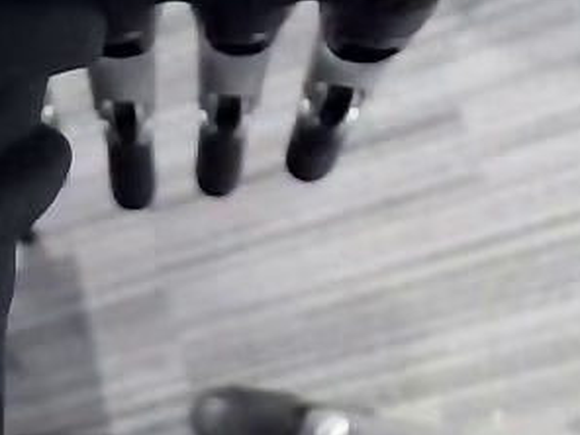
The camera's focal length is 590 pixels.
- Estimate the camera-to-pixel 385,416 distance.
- 538 mm
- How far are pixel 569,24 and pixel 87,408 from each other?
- 607 mm
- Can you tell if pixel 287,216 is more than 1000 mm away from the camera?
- no
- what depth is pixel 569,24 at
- 645 mm
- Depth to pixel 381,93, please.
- 640 mm
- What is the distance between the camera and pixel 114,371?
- 567 mm
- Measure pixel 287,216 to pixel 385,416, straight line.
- 212 mm
